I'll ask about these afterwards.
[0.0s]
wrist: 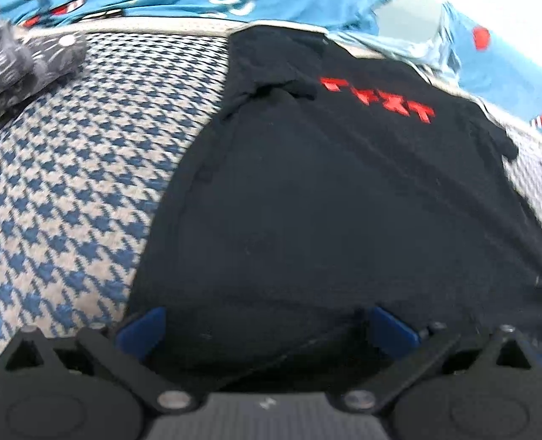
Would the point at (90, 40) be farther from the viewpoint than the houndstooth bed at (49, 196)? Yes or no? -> yes
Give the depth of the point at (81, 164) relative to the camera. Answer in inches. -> 8.6 in
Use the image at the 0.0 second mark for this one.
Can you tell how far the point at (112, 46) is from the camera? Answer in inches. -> 14.5 in
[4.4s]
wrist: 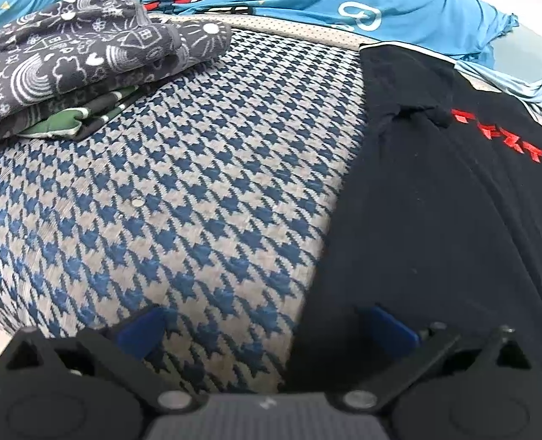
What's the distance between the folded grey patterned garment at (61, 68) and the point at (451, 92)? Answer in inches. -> 17.1 in
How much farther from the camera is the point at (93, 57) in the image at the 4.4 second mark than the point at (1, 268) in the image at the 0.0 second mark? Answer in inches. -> 2.7 in
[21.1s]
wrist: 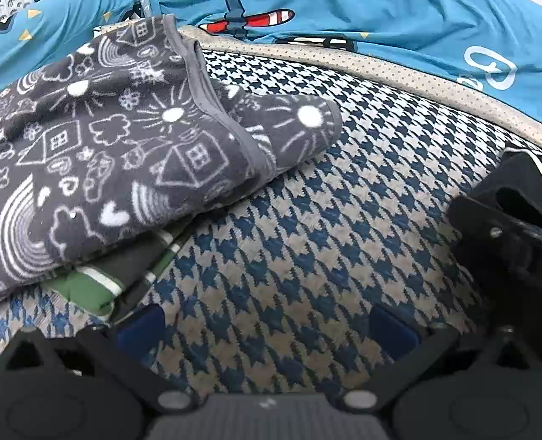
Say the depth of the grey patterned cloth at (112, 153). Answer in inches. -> 6.4 in
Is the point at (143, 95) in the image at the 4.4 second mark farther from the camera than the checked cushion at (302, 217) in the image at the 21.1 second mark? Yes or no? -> yes
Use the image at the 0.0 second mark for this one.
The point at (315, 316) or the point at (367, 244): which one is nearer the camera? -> the point at (315, 316)
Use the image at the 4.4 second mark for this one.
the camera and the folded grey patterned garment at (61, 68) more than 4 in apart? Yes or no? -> yes
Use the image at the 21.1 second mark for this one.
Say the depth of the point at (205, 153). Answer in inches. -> 6.2 in
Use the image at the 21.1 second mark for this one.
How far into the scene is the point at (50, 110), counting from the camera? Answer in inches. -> 6.8 in
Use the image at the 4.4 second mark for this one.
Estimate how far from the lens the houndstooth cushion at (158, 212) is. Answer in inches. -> 7.9 in
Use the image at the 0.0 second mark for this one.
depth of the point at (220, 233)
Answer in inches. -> 7.5 in
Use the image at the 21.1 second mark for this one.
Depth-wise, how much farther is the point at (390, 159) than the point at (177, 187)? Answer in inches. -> 4.3 in
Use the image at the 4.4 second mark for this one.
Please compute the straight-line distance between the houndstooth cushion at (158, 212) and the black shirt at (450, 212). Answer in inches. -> 8.6 in
